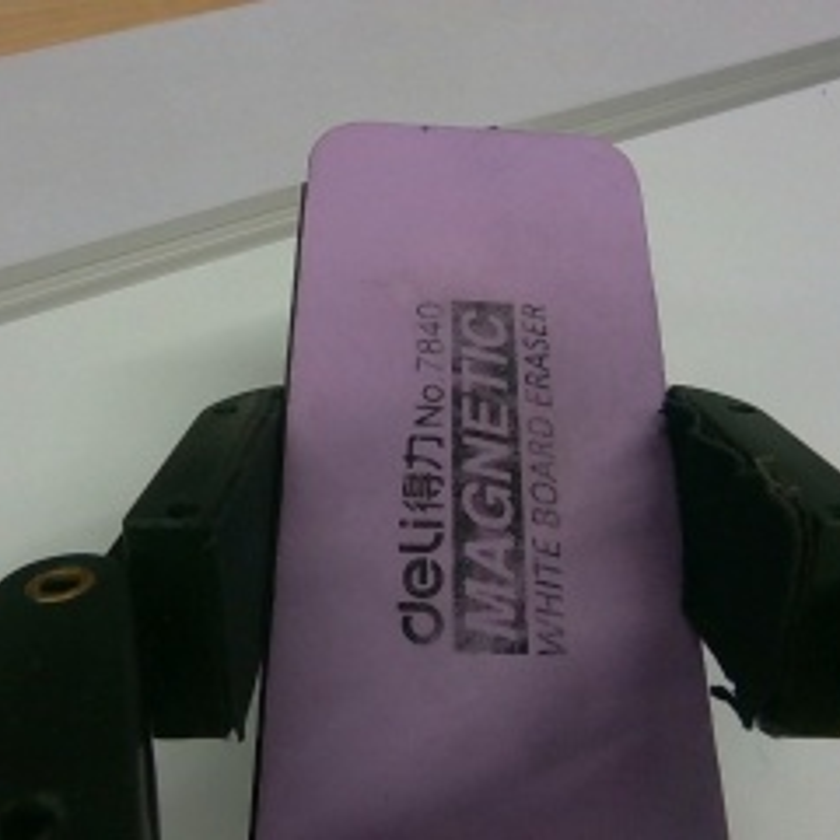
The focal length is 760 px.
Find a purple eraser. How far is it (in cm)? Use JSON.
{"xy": [488, 687], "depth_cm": 7.8}
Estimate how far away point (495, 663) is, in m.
0.079
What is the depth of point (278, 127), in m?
0.246
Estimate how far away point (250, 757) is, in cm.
14.2
